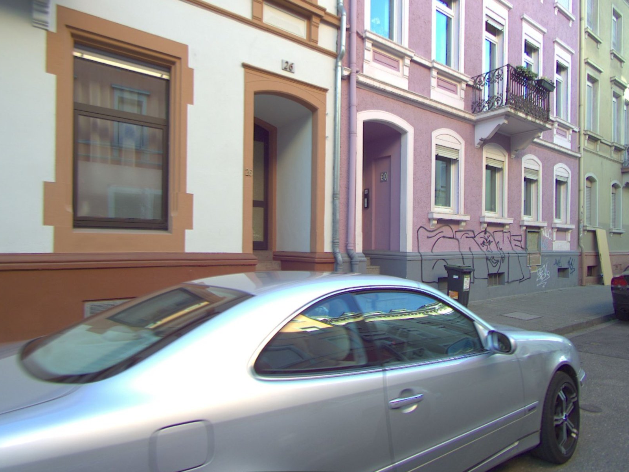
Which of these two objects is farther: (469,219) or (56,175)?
(469,219)

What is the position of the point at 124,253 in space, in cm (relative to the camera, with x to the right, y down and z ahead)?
(-242, 22, 478)

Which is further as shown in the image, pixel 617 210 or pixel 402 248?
pixel 617 210

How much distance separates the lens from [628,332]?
7.06 meters

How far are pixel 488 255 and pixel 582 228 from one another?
250 inches

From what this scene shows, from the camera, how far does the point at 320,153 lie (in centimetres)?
682

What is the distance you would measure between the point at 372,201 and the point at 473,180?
280 cm

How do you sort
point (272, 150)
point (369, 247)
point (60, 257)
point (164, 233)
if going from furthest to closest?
point (369, 247)
point (272, 150)
point (164, 233)
point (60, 257)

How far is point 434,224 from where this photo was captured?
8.91 meters

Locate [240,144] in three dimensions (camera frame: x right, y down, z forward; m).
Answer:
(-1.14, -1.33, 5.86)

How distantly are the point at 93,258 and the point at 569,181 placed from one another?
14709 mm

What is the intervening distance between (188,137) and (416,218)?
5.13m

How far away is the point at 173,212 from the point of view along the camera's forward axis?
524 cm

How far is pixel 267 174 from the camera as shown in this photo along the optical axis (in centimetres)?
783

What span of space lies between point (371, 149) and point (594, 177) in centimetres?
1090

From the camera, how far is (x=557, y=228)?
1317 cm

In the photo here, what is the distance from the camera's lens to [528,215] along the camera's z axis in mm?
12122

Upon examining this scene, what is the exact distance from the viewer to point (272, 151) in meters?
7.81

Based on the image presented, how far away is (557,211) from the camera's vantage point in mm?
13535

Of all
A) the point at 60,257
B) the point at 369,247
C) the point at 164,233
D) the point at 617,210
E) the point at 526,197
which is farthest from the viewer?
the point at 617,210

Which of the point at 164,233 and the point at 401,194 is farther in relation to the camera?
the point at 401,194

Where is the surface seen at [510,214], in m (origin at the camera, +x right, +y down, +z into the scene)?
(5.34, -0.56, 10.89)

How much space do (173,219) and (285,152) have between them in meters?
3.00
